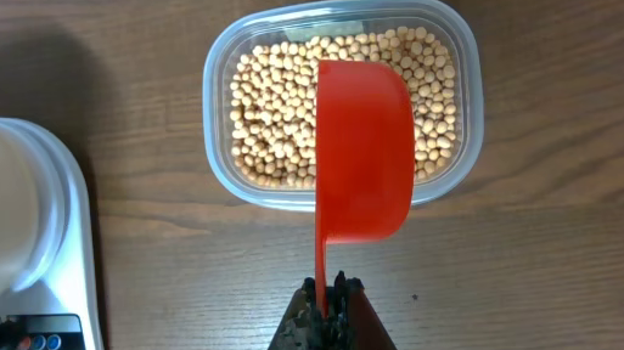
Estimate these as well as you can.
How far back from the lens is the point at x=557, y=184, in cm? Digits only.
27.1
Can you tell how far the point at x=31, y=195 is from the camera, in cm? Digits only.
27.7
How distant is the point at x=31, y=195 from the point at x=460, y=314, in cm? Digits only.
31.6
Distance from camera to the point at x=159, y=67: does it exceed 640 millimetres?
No.
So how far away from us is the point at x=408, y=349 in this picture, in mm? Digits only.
288
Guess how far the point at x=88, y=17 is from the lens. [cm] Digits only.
33.2
